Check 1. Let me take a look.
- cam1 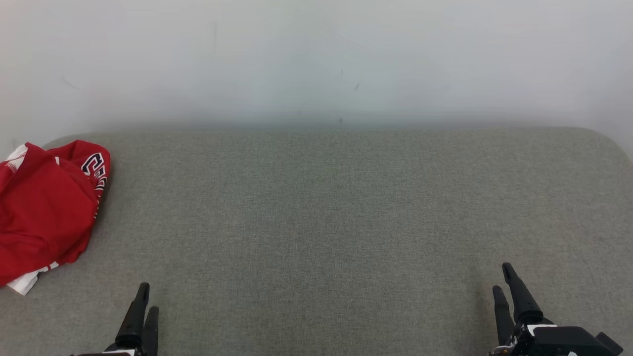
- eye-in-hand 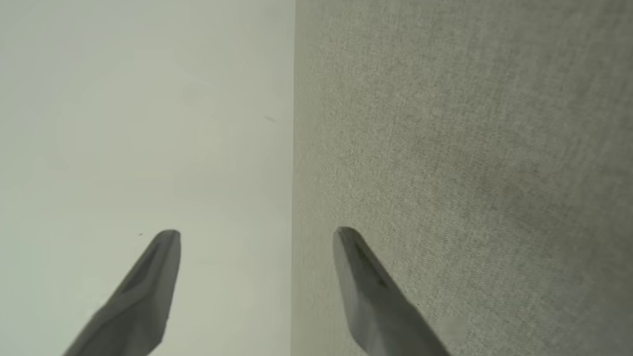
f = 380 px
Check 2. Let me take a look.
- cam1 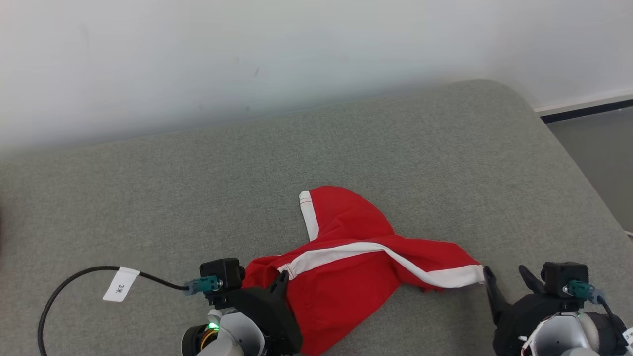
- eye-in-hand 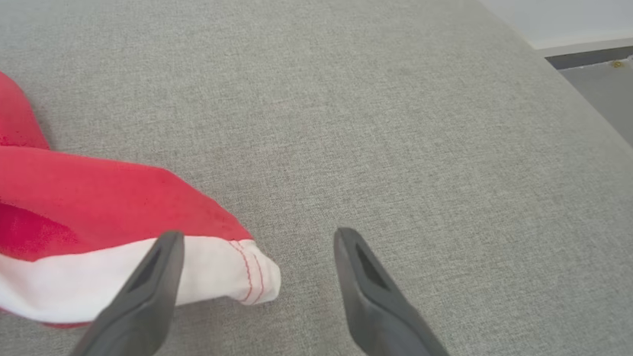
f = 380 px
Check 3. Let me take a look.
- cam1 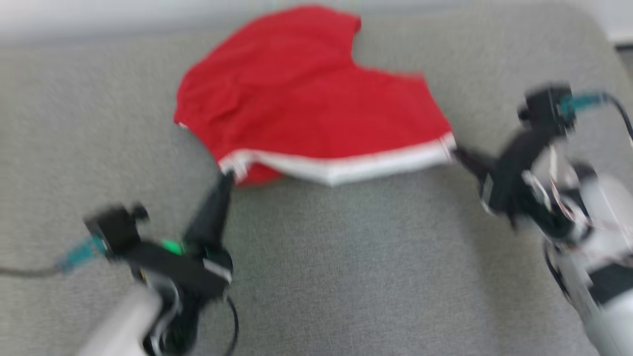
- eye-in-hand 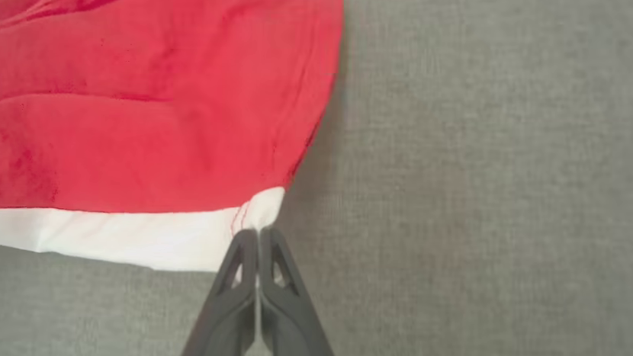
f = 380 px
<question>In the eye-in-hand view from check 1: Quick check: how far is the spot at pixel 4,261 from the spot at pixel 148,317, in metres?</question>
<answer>Approx. 0.728 m.</answer>
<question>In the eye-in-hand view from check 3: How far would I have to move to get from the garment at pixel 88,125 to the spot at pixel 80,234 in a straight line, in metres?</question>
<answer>Approx. 0.060 m.</answer>
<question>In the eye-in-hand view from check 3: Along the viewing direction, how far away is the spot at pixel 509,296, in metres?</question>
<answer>Approx. 0.143 m.</answer>
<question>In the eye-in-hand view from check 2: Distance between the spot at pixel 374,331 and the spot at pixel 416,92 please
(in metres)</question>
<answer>Approx. 0.217 m.</answer>
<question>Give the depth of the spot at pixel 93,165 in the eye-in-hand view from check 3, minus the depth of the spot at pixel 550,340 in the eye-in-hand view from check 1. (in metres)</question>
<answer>0.058 m.</answer>
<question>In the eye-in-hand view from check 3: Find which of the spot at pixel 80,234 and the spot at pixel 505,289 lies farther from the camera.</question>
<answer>The spot at pixel 80,234.</answer>
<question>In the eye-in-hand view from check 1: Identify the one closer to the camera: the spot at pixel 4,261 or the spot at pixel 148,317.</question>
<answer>The spot at pixel 148,317.</answer>
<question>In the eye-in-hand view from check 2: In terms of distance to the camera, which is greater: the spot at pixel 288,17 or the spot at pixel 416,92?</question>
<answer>The spot at pixel 288,17.</answer>
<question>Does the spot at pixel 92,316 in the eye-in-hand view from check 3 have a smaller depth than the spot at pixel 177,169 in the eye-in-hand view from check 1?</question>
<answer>Yep.</answer>
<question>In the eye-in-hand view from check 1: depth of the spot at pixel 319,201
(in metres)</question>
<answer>Approx. 0.346 m.</answer>
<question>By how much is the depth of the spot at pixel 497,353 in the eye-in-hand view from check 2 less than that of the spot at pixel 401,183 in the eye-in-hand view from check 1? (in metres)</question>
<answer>0.032 m.</answer>
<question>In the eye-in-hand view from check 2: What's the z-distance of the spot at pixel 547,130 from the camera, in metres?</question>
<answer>Approx. 0.260 m.</answer>
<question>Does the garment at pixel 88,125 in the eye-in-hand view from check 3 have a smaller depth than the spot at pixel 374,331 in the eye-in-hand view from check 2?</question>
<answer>Nope.</answer>
